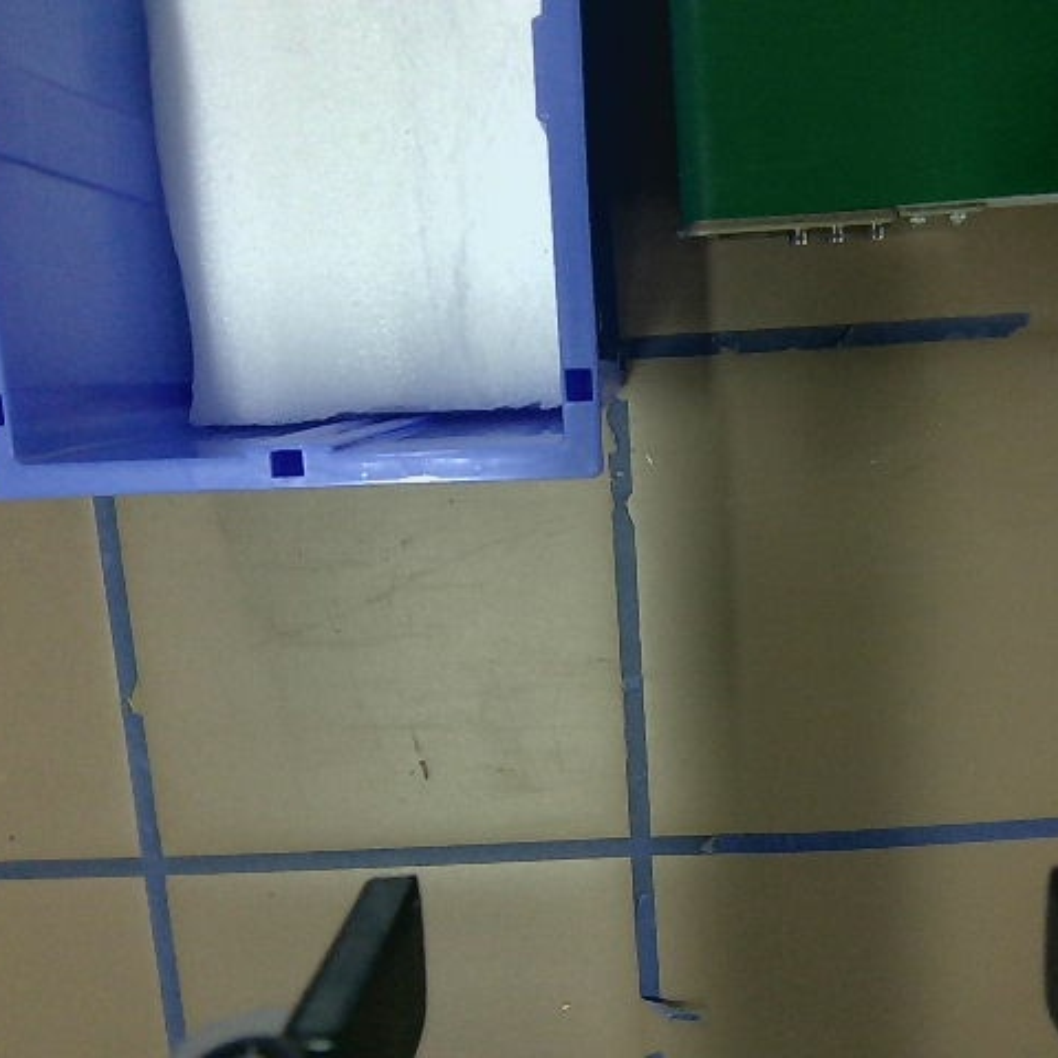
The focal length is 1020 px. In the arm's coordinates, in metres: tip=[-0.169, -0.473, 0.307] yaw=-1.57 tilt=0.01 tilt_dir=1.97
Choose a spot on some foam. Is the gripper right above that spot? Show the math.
Foam: pixel (355, 148)
Where the gripper would land: (687, 575)
Offset right in the image ≈ -0.133 m
Offset up in the image ≈ 0.184 m
Image right, in the arm's axes = (cos(yaw), sin(yaw)) = (cos(-1.57), sin(-1.57)) = (0.001, -1.000)
Image up, in the arm's axes = (-sin(yaw), cos(yaw)) = (1.000, 0.001)
Move = offset right × image right + offset up × image up = -0.133 × (0.001, -1.000) + 0.184 × (1.000, 0.001) = (0.184, 0.133) m
Goal = tip + move = (-0.169, -0.473) + (0.184, 0.133) = (0.015, -0.340) m
Distance to move = √(0.184² + 0.133²) = 0.227 m
Lined up (within 0.02 m)? 0.227 ≥ 0.02, so no
